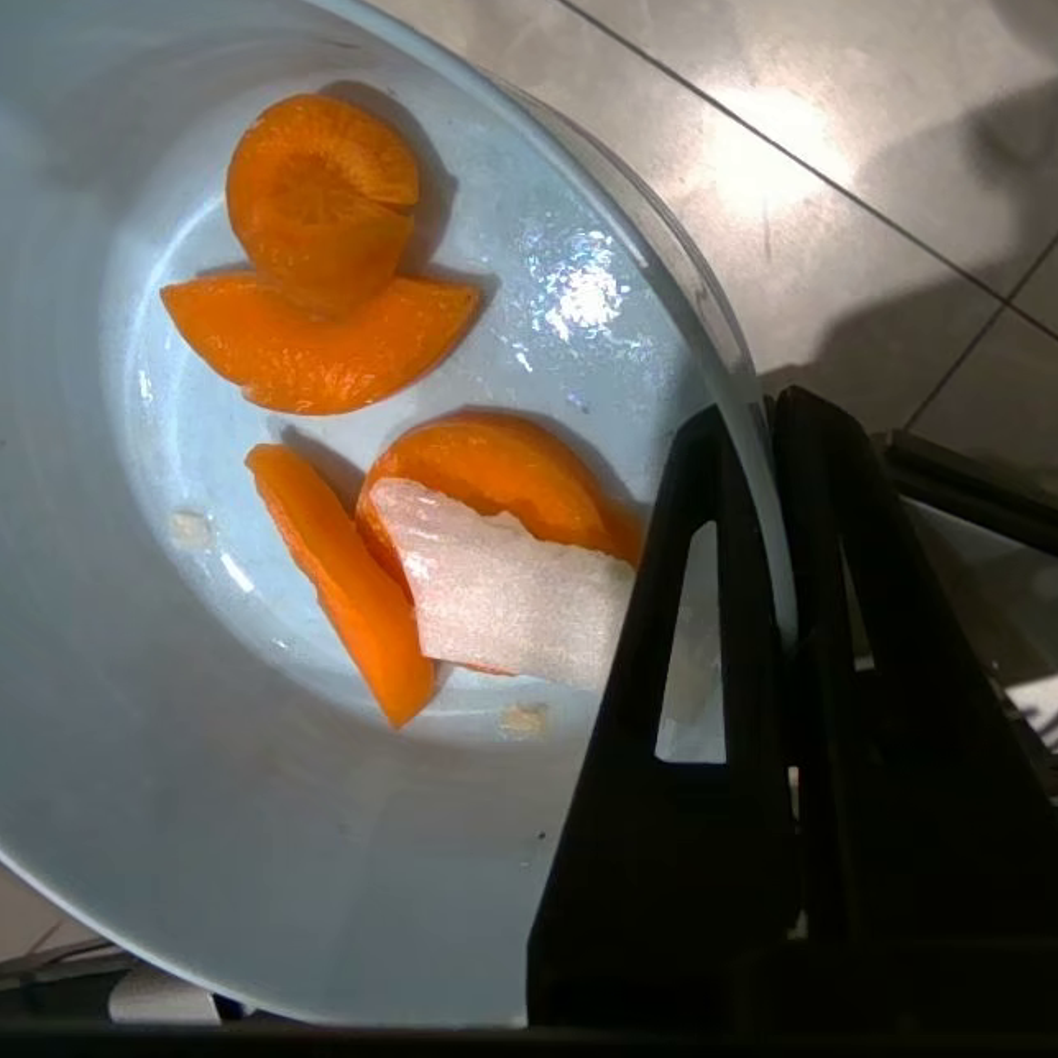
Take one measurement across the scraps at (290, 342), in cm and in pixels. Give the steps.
True size ≈ 3.4 cm
Opposite edges: (185, 341), (456, 346)
Size in pixels = sqrt((456 - 185)^2 + (346 - 341)^2) = 271 px
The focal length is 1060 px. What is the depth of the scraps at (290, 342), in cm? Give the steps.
Depth = focal length * true size / size in pixels = 1060 * 3.4 / 271 = 13.3 cm
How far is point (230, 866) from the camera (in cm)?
13.2
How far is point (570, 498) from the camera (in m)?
0.126
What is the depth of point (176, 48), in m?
0.106
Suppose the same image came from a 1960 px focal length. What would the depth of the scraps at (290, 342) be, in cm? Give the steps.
Depth = focal length * true size / size in pixels = 1960 * 3.4 / 271 = 24.6 cm
